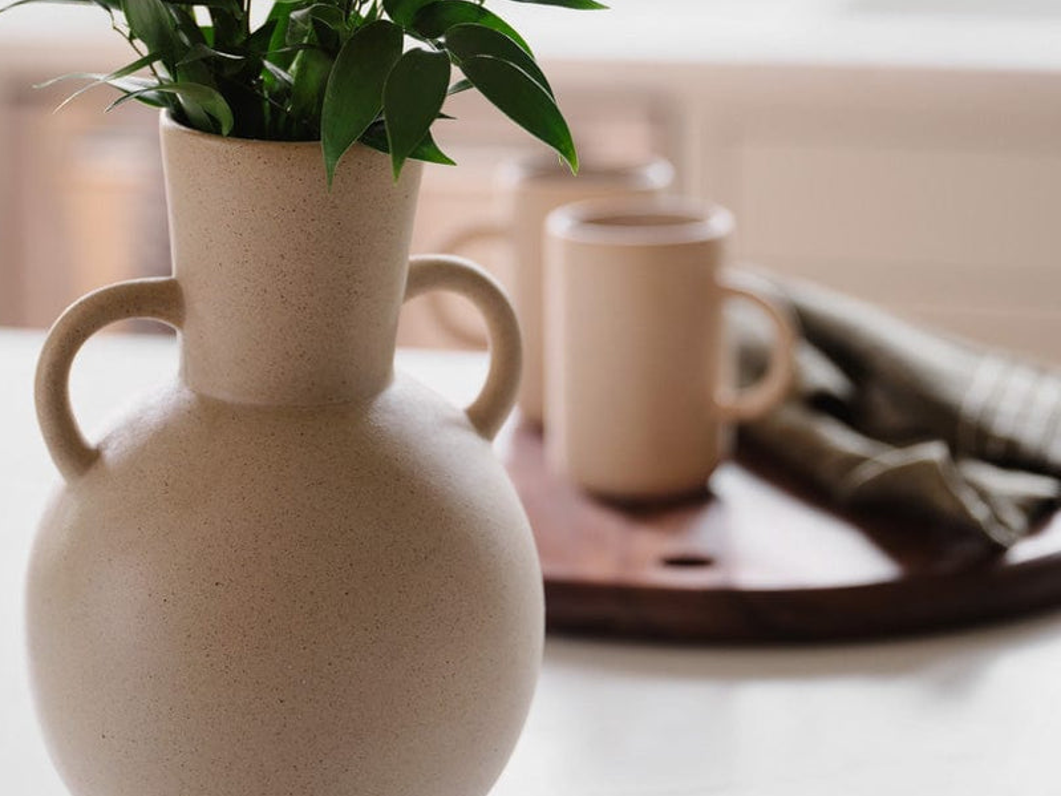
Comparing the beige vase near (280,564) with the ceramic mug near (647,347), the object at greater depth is the ceramic mug.
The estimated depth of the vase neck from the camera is 33.8 inches.
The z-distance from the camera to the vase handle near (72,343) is 34.5 inches.
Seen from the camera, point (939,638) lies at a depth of 46.0 inches.
